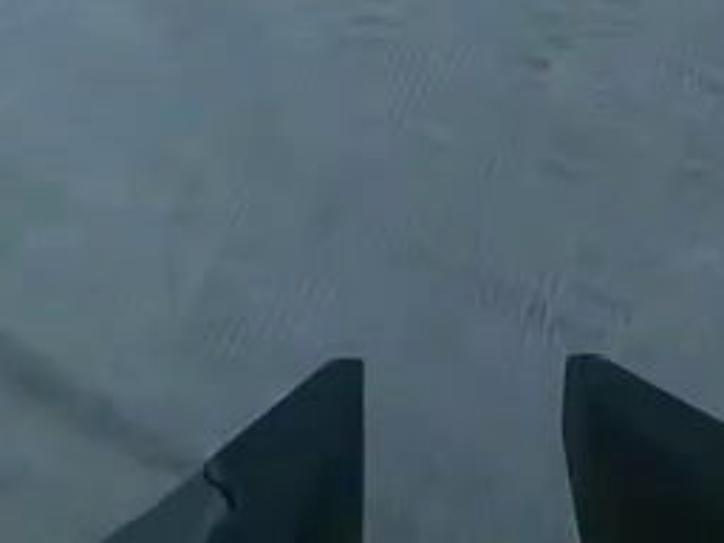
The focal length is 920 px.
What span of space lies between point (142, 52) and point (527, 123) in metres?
0.077

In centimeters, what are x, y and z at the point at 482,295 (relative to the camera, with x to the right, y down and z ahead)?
(1.9, 0.4, 14.1)

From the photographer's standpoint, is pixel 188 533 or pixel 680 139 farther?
pixel 680 139

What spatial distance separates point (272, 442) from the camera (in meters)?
0.080

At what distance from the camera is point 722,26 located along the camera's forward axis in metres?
0.151

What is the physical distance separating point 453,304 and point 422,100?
0.034 metres

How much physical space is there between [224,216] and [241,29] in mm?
34

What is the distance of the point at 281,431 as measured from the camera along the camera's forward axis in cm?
8.2

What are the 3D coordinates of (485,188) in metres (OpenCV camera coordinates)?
(0.019, -0.013, 0.144)

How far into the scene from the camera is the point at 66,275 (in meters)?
0.159

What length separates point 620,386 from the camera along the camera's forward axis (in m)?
0.094

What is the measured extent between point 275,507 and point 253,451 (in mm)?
10

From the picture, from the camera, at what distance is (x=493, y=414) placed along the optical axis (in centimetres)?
13.7

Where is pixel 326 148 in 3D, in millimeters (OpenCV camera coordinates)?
(-6, -20, 148)

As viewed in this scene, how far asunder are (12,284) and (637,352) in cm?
10.4

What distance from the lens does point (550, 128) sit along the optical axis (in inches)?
5.75

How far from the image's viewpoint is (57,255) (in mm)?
160

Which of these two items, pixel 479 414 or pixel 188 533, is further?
pixel 479 414

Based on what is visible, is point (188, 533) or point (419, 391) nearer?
point (188, 533)

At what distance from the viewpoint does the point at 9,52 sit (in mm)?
179

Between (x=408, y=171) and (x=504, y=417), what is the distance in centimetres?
4.1
